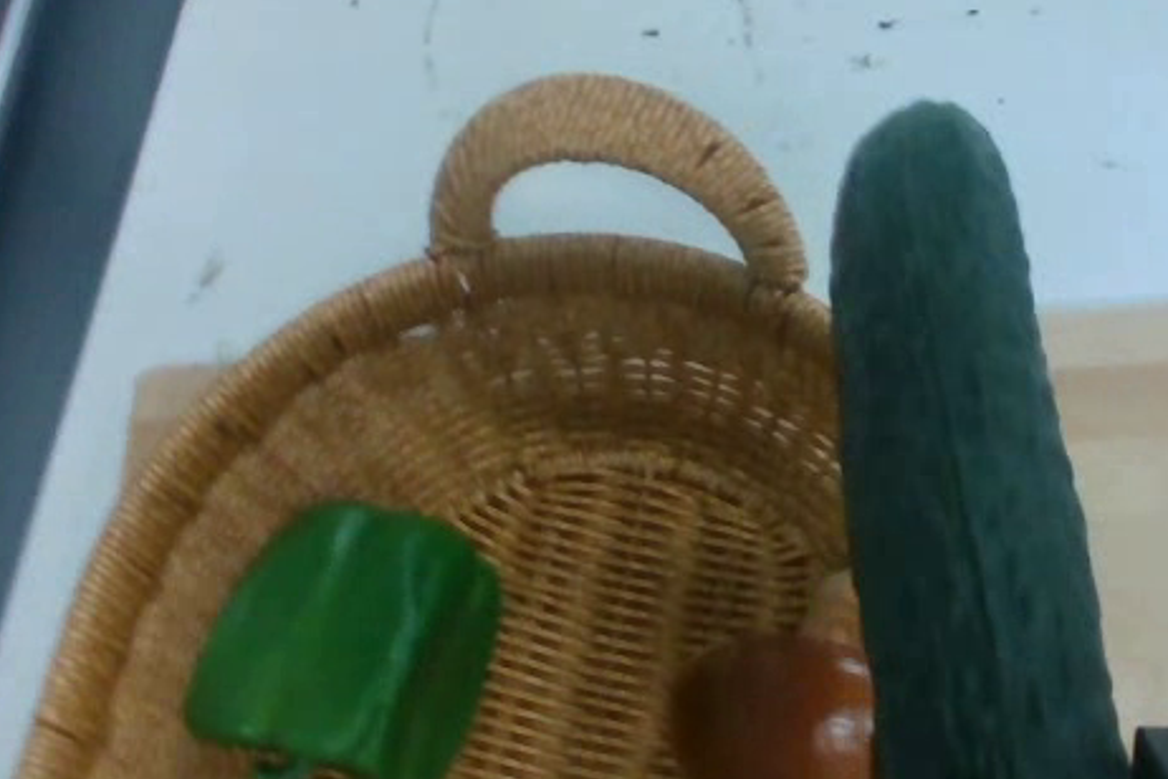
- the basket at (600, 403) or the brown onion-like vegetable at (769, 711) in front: the brown onion-like vegetable
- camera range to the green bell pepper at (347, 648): 43.2 cm
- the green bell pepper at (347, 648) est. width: 7.7 cm
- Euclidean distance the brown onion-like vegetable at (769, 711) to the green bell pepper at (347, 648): 12.5 cm
